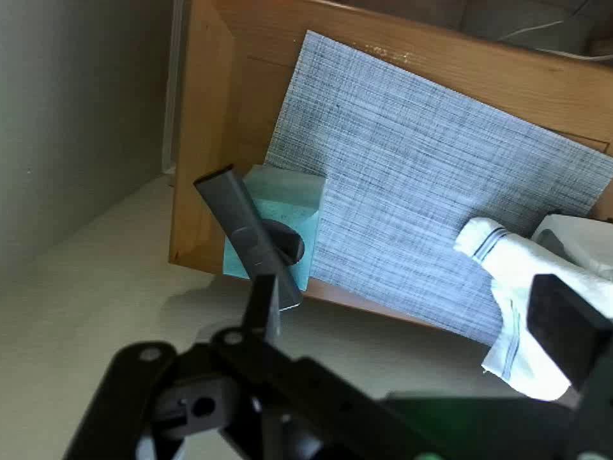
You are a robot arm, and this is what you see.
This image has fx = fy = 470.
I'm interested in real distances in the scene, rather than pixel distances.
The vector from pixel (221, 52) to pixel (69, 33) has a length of thirty-five centimetres.
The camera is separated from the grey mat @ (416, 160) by sixty-five centimetres.
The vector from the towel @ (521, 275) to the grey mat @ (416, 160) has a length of twenty-one centimetres.
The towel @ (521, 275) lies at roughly sixty-two centimetres from the camera.
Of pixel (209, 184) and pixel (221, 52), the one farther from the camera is pixel (221, 52).
